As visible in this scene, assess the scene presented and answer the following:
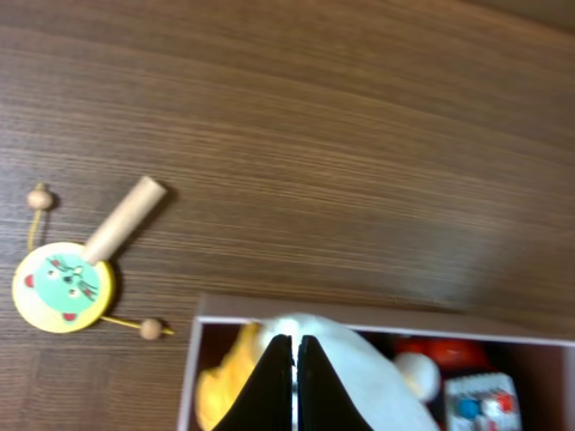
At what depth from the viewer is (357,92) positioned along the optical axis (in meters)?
0.277

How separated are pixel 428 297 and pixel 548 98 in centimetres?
19.6

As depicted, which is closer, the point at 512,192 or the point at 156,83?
the point at 156,83

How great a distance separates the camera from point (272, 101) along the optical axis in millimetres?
265

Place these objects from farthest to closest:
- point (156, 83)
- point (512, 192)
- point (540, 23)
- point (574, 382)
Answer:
point (540, 23) → point (512, 192) → point (156, 83) → point (574, 382)

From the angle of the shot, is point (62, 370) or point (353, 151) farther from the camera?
point (353, 151)

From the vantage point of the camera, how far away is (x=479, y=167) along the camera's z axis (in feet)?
0.952

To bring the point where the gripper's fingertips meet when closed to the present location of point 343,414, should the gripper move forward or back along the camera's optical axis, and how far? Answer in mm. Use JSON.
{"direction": "back", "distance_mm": 37}

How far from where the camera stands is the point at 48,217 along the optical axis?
0.231 meters

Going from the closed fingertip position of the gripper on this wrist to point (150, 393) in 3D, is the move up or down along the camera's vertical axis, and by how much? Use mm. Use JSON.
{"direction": "down", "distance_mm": 71}

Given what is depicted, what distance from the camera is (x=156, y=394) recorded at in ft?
0.760

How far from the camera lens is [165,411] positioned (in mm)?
231

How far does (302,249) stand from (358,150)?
0.081 m

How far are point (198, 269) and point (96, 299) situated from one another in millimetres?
58

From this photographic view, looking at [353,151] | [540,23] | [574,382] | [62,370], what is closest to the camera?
[574,382]

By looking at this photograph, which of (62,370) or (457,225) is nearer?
(62,370)

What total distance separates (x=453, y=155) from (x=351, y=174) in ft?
0.274

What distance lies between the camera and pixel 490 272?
28.2 cm

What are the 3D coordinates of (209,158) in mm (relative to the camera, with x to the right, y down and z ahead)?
(-50, -37, 252)

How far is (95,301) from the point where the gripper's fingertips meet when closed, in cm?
16.8

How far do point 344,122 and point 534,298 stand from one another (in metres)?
0.196

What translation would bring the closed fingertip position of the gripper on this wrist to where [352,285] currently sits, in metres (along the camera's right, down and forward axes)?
(0.042, 0.013, 0.165)

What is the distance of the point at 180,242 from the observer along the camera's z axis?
243 mm

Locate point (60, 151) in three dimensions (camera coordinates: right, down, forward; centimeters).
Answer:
(-13.6, -3.9, 23.6)

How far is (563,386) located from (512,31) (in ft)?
0.881

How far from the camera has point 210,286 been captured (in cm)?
24.4

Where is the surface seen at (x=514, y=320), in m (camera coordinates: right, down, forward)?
(0.168, 0.078, 0.281)
